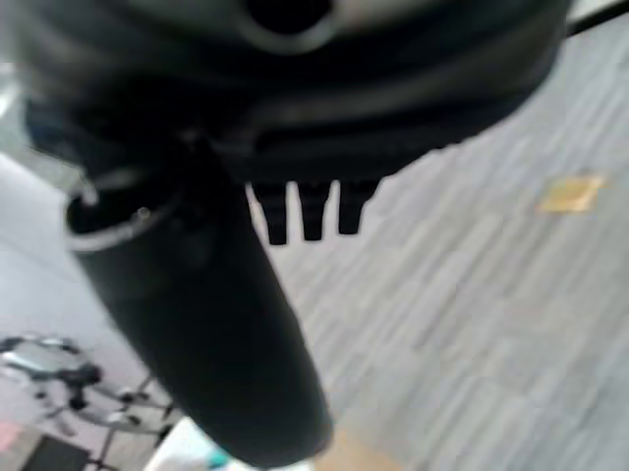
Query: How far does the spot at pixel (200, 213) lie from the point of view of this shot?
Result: Approximately 62 millimeters
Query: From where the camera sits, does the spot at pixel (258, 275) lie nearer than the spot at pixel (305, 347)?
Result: Yep
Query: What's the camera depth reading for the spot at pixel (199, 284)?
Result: Approximately 65 millimeters
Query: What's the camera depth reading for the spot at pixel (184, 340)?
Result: Approximately 70 millimeters
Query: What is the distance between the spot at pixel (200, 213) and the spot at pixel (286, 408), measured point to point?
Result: Approximately 65 millimeters
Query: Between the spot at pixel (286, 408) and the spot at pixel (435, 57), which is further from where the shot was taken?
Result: The spot at pixel (286, 408)
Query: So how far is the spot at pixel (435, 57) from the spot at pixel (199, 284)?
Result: Approximately 61 millimeters
